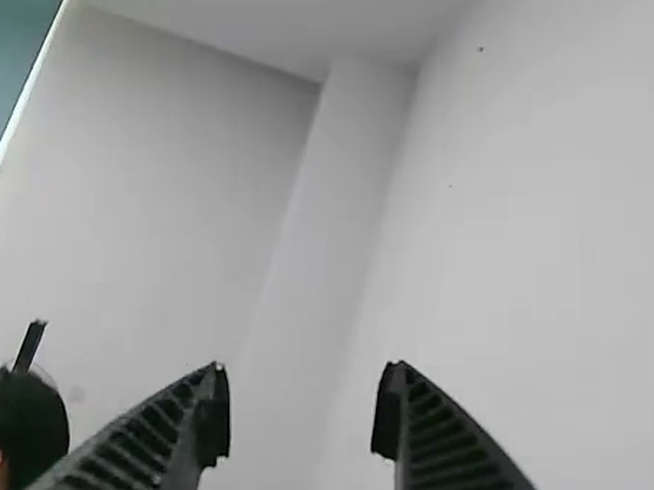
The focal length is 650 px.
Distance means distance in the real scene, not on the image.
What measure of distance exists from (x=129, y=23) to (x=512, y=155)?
201.9 cm

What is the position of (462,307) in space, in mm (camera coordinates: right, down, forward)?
(294, 137, 1444)

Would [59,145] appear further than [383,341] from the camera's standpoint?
Yes

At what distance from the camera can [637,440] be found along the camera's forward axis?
84.8 centimetres

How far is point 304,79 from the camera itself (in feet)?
9.250

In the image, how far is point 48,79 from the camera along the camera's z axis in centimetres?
272.5

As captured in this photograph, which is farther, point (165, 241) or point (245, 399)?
point (165, 241)

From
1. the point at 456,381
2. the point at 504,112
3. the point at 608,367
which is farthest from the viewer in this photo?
the point at 504,112

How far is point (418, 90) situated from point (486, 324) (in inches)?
55.23

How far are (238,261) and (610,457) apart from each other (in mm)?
1820

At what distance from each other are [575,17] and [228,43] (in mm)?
1528

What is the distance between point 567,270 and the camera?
114.4 cm

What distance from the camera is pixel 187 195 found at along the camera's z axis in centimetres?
261.0

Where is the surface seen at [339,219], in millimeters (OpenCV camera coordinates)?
(42, -87, 2268)

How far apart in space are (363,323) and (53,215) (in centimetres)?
134.7

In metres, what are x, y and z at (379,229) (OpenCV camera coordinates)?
(0.179, -0.051, 2.257)

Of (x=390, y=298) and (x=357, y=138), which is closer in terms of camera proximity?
(x=390, y=298)

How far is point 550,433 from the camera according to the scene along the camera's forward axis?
3.306ft

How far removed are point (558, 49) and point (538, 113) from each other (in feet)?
0.532

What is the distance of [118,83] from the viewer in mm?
2751

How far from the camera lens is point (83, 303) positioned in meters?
2.410

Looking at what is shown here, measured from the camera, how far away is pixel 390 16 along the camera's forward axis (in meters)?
2.344

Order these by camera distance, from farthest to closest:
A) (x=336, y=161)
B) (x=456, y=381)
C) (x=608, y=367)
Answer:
(x=336, y=161) > (x=456, y=381) > (x=608, y=367)
